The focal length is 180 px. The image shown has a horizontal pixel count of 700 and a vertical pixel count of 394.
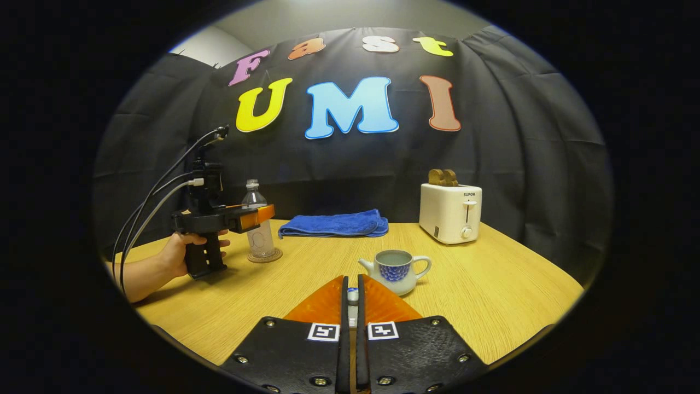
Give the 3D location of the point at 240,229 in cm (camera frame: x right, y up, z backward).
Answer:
(-17.1, -4.9, -23.0)

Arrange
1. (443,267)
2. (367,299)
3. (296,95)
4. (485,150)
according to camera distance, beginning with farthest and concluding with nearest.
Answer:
(296,95)
(485,150)
(443,267)
(367,299)

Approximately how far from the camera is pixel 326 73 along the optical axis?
1.903ft

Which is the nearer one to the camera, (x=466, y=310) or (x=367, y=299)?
(x=367, y=299)

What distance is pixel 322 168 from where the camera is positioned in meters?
0.639

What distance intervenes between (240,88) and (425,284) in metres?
1.159

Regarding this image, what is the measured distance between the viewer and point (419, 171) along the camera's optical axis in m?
0.599

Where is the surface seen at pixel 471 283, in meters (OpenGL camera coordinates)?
(0.209, -0.158, -0.213)

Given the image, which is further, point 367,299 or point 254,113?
point 254,113

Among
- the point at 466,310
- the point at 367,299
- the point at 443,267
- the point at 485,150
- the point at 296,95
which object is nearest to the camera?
the point at 367,299

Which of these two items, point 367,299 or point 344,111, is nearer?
point 367,299

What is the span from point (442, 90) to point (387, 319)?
85.7cm

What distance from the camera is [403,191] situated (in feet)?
2.025

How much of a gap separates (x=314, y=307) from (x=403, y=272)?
0.163 meters

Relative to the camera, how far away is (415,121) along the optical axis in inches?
22.28

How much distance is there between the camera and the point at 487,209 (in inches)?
22.25

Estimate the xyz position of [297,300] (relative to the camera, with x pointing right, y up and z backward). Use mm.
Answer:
(-80, -172, -219)

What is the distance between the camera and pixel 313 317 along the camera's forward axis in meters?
0.077

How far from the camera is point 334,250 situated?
1.369 ft

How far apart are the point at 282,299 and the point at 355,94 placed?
2.501ft

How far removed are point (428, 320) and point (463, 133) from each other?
0.754 m

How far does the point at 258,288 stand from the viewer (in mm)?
239

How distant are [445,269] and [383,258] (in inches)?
5.98
